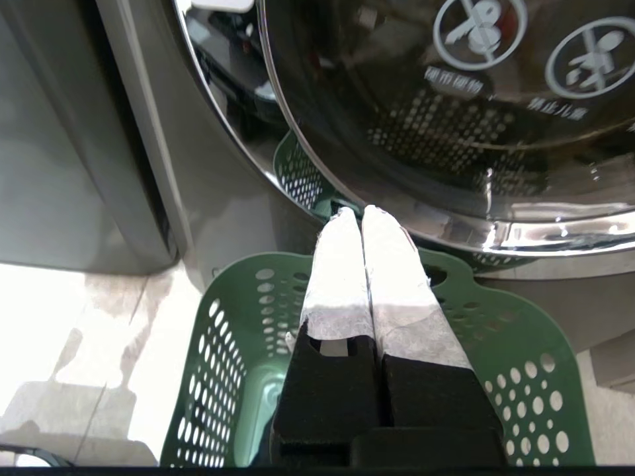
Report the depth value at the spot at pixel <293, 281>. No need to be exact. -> 48 cm
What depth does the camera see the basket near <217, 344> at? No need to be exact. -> 48 cm
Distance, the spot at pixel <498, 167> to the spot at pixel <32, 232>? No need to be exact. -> 63 cm
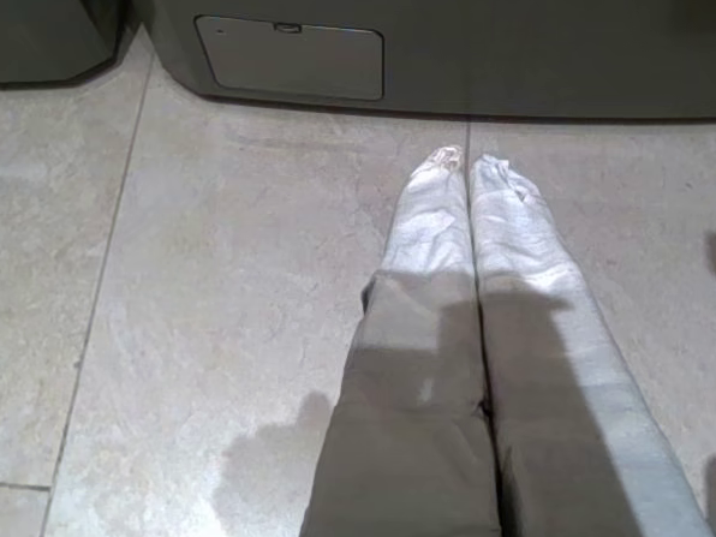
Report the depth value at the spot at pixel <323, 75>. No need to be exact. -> 72 cm
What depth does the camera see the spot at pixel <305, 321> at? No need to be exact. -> 72 cm
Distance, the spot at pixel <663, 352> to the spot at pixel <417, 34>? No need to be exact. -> 35 cm
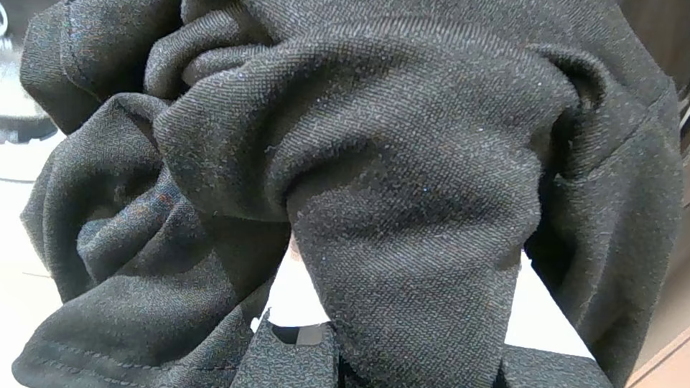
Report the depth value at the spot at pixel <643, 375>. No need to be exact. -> 81 cm
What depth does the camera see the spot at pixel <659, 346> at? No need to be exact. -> 76 cm
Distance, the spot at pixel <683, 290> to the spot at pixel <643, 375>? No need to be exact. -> 22 cm
